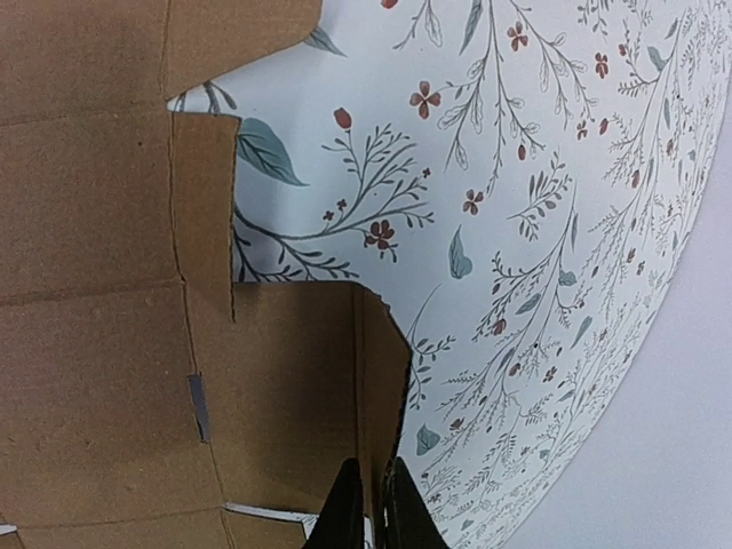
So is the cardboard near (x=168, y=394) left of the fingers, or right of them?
left
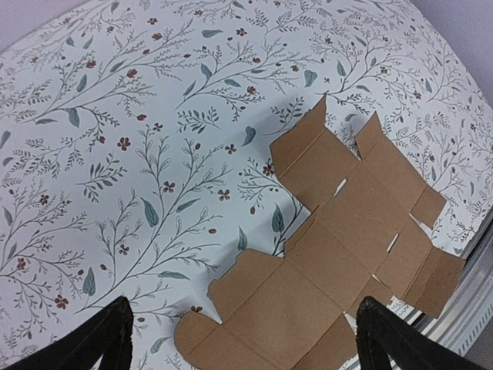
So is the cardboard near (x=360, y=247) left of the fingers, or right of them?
right
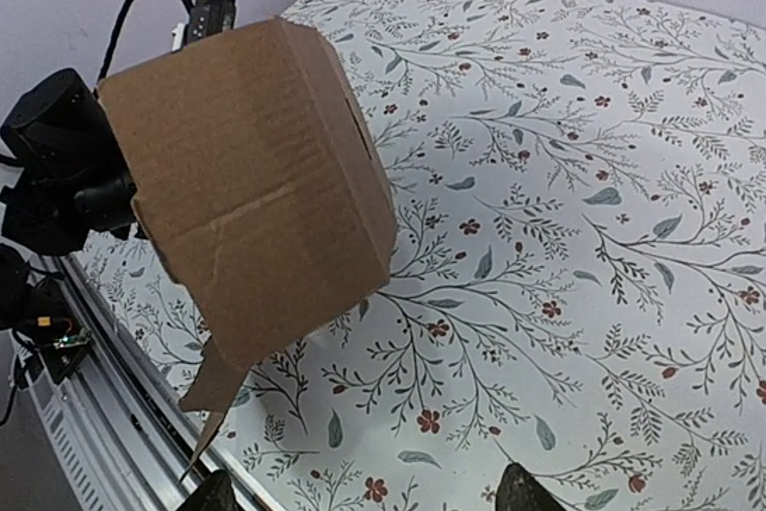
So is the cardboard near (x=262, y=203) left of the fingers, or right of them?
left
